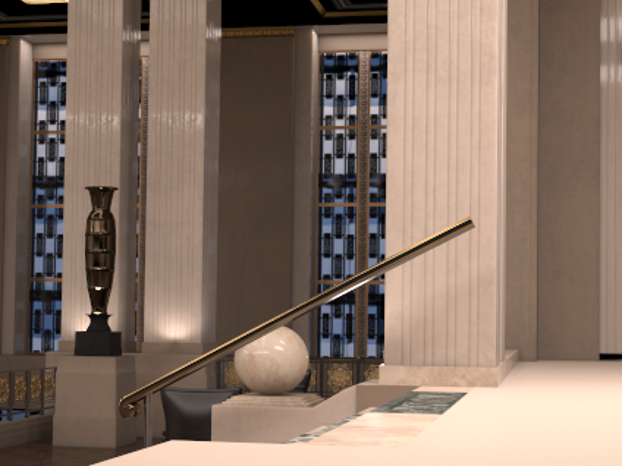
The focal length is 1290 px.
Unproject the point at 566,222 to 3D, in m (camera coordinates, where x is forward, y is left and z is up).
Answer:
(14.39, -2.83, 0.12)

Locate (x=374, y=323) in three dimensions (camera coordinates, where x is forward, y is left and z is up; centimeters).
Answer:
(2209, -109, -155)

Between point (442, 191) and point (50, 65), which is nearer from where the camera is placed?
point (442, 191)

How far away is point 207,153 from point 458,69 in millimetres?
7461

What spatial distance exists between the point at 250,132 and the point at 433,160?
1399 cm

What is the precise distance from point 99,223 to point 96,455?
8.44 ft

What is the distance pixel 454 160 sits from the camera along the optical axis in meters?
8.20

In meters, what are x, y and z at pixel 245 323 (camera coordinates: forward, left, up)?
(21.82, 1.11, -1.53)

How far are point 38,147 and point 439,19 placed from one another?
53.1ft

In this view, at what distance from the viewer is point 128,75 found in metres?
15.7

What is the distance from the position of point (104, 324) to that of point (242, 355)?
18.5ft

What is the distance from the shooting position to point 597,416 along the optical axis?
562cm

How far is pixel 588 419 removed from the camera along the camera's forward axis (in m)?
5.44

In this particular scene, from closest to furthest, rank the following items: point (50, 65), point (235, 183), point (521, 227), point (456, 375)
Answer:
point (456, 375) → point (521, 227) → point (235, 183) → point (50, 65)

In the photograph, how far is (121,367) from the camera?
1373 cm

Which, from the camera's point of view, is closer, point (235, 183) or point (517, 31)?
point (517, 31)

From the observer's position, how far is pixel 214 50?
1569 centimetres

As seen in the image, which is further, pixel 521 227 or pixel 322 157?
pixel 322 157

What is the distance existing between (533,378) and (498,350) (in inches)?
42.9

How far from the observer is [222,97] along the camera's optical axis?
72.7ft

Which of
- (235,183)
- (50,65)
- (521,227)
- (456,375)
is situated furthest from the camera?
(50,65)

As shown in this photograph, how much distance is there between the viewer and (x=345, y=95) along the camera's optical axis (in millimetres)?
22462

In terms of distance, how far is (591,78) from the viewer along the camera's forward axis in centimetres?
1445
